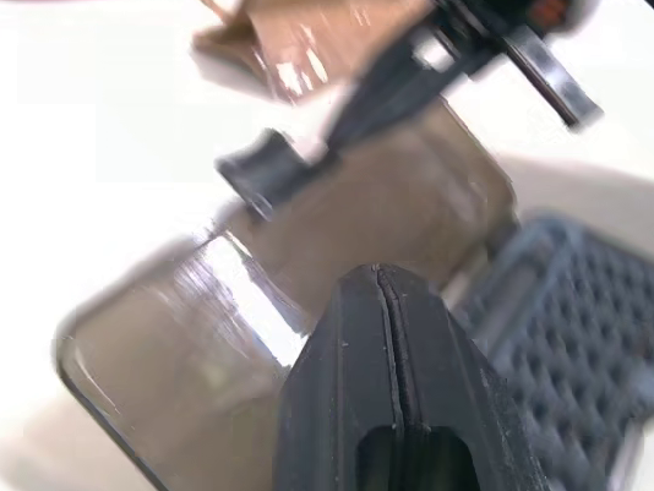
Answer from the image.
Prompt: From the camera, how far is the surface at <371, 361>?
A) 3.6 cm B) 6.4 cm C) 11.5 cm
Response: B

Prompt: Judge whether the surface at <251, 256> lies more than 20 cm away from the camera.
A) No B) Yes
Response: A

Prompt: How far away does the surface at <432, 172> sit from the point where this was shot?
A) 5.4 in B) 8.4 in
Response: B

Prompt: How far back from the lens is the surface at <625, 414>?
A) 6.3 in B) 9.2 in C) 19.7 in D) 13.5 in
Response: A

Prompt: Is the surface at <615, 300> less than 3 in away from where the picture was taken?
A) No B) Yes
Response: A

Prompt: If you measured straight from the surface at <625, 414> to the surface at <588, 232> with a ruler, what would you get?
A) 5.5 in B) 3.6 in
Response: B

